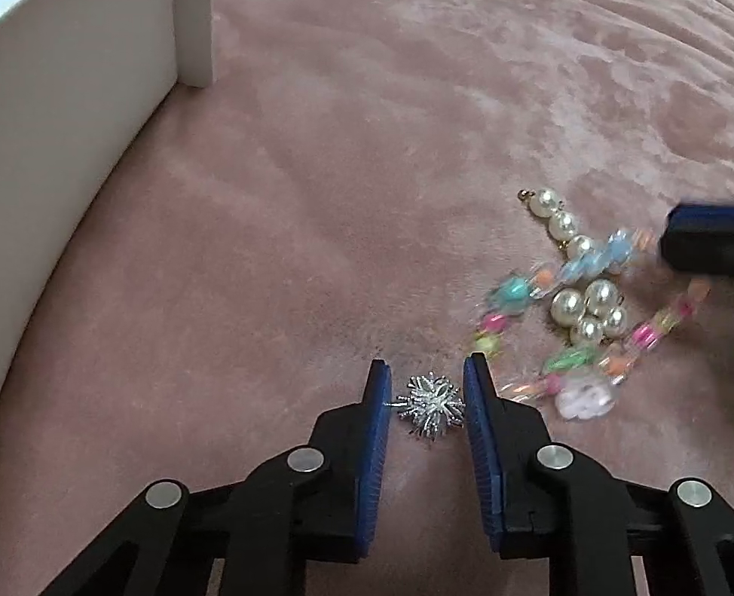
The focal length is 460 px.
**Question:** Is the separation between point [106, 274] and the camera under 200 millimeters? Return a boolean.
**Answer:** true

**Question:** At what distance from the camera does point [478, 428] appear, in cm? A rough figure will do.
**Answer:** 9 centimeters

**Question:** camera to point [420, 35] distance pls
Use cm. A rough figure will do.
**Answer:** 22 centimeters

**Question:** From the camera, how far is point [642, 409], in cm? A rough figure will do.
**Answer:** 13 centimeters

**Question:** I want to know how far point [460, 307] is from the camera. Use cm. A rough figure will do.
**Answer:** 14 centimeters

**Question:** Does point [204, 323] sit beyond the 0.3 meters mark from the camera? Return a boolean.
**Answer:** false

